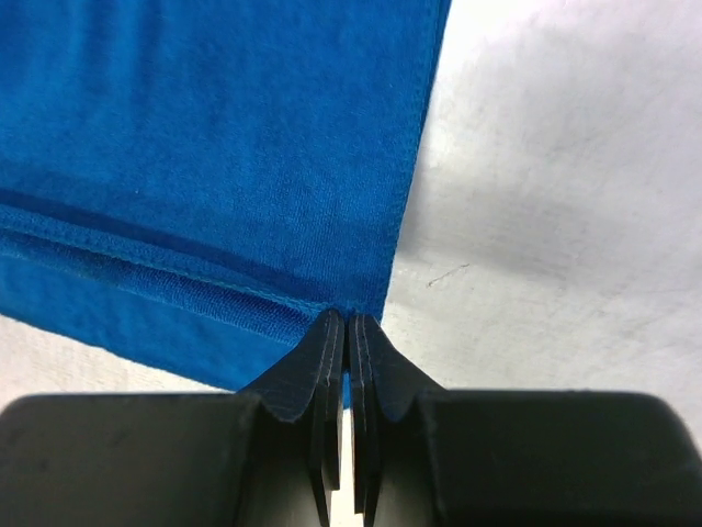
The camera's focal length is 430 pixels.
Looking at this photo, what's the depth of the surface at x=78, y=118 in cm? A rough figure will do. Number only. Answer: 21
For this image, is the surface at x=521, y=206 less than 44 centimeters away from the camera? Answer yes or no. Answer: yes
Which of the surface at x=609, y=23 or the surface at x=536, y=352 is the shorter distance from the camera? Answer: surface at x=609, y=23
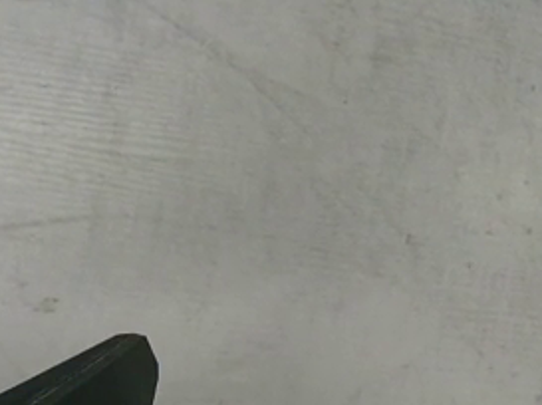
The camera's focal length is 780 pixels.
Looking at this photo, what's the depth of the surface at x=177, y=400 in cm? A rough figure will do. Number only. Answer: 34
For this image, is the surface at x=243, y=400 less than 60 centimeters away from the camera? Answer yes or no. Answer: yes
Which of the surface at x=70, y=400 or the surface at x=149, y=149 is the shorter distance from the camera? Answer: surface at x=70, y=400
